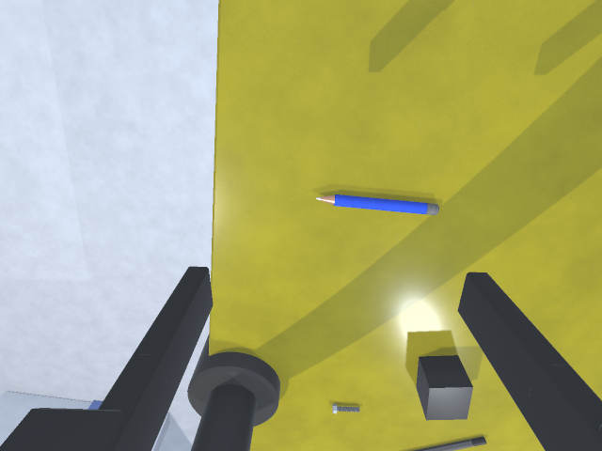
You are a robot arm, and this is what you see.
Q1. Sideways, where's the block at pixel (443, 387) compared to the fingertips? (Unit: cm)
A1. Right: 10.7 cm.

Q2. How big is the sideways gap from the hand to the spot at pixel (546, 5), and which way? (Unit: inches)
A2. Right: 5.0 in.

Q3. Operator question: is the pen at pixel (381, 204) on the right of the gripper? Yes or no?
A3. Yes.

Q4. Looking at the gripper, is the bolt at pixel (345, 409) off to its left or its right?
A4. Right.

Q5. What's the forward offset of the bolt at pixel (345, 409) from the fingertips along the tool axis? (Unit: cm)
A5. 14.3 cm.

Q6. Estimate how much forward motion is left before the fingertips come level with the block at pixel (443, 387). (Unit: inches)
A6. 4.3 in.

